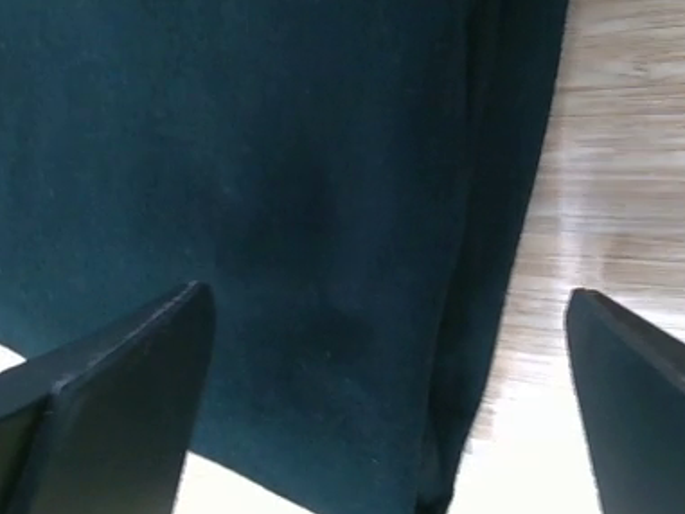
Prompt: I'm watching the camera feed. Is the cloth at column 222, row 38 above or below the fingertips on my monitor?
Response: Above.

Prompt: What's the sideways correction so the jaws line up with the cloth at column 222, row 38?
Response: Left by 1.4 inches.

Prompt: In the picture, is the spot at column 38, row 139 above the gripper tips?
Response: Yes.

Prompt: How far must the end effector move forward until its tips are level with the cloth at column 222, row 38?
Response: ~1.7 inches.

